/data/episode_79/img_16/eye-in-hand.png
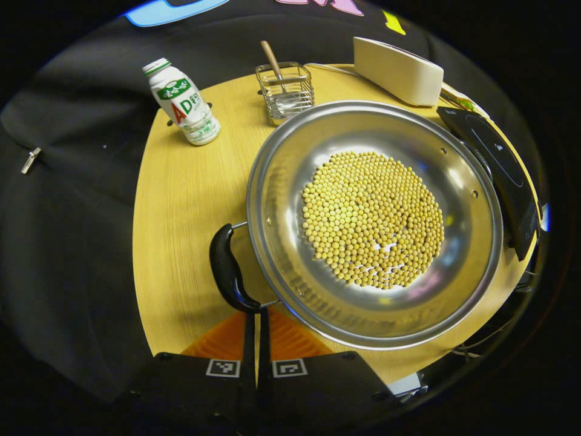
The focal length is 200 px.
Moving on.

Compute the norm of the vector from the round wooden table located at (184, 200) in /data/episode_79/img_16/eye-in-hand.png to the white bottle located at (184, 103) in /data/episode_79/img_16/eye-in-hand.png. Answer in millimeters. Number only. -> 170
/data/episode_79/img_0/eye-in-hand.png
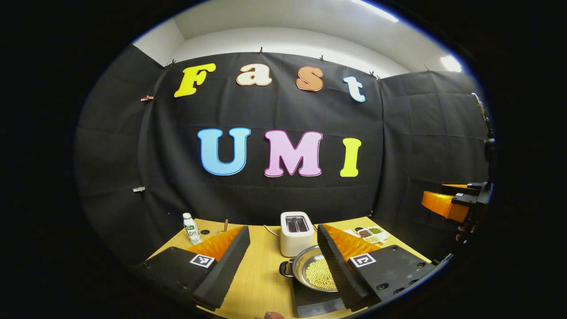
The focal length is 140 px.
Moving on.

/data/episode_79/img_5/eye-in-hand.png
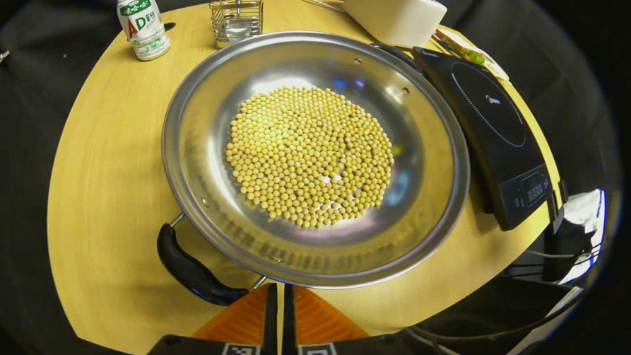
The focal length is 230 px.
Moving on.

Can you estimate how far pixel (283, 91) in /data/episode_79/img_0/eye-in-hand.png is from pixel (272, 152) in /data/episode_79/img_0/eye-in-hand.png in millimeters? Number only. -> 472
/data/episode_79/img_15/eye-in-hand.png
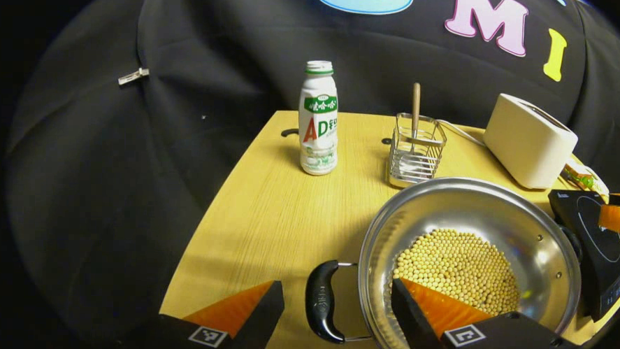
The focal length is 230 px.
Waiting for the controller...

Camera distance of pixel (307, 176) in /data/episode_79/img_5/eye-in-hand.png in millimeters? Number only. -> 209
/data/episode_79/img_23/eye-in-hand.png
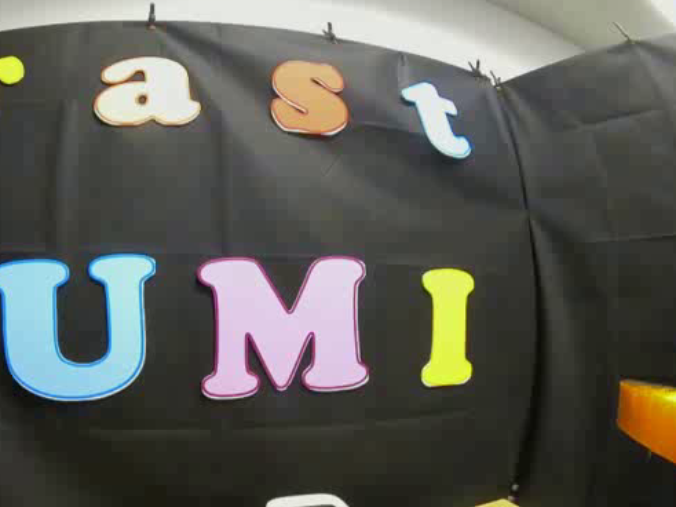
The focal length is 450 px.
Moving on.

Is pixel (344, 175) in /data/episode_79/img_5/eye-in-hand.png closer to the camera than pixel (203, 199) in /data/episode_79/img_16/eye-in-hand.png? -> Yep
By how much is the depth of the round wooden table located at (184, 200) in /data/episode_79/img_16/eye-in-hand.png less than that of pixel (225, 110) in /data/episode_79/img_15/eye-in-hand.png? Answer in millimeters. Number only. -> 394
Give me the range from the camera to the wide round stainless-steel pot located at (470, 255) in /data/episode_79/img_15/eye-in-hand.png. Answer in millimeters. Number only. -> 213
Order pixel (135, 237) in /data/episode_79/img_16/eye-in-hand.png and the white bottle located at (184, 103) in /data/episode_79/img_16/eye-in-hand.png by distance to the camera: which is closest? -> white bottle located at (184, 103) in /data/episode_79/img_16/eye-in-hand.png
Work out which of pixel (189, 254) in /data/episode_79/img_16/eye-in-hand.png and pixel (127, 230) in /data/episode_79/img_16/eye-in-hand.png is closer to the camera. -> pixel (189, 254) in /data/episode_79/img_16/eye-in-hand.png
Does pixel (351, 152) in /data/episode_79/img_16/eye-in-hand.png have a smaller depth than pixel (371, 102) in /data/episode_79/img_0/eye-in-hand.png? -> Yep
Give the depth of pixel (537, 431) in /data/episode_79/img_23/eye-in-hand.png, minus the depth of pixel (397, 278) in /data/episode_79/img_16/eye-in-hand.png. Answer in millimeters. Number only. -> 933
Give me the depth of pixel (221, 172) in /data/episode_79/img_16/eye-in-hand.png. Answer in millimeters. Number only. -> 276
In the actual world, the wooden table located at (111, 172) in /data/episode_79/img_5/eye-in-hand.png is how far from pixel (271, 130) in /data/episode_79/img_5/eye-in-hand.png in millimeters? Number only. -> 212
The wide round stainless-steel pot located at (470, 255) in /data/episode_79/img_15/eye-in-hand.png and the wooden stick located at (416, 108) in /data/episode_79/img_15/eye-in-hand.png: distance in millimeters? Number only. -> 290
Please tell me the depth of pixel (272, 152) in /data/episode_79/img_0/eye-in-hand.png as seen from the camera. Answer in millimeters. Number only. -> 848
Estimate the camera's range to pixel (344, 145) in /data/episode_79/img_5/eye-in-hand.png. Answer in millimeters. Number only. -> 227
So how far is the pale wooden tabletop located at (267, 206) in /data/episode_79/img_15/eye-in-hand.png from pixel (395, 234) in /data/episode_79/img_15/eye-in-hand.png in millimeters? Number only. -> 188
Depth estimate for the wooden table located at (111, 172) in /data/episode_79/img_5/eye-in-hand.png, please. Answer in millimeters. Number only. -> 196
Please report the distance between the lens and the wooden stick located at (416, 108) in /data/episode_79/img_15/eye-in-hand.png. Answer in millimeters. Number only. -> 351
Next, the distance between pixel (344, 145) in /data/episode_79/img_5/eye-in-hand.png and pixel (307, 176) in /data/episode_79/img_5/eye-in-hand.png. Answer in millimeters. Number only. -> 55
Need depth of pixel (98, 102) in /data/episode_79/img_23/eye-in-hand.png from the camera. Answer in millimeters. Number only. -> 859
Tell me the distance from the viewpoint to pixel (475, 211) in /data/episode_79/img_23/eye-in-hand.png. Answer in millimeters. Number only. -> 1199
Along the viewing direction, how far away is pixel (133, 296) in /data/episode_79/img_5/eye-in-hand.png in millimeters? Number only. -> 151
